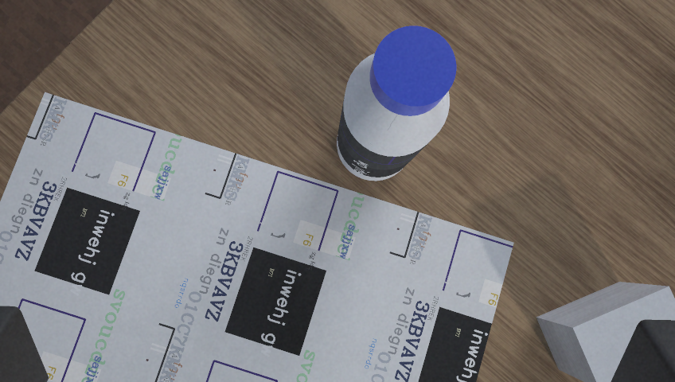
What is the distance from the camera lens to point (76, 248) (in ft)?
0.991

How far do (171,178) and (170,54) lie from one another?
0.253 ft

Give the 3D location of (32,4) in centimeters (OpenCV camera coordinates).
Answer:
(-56.9, -34.8, 96.6)

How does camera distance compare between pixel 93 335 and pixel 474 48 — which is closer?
pixel 93 335

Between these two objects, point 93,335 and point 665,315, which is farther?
point 93,335

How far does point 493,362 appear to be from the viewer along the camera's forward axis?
0.304 m

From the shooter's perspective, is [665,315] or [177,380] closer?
[665,315]

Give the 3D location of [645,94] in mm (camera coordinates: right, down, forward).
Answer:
(194, -61, 328)

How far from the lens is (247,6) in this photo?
12.77 inches

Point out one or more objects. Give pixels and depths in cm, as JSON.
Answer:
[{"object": "bottle", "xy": [396, 103], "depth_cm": 18.5}, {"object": "block", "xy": [602, 327], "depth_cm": 26.5}]

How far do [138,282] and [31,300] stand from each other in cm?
6.1

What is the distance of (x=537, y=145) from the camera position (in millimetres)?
321

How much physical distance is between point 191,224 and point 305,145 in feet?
0.270

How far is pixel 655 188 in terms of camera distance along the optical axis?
0.321 meters

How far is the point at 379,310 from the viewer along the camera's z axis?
0.305 m

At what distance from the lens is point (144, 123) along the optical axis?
0.313 m

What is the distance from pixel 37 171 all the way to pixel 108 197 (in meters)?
0.045

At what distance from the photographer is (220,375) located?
0.974 feet
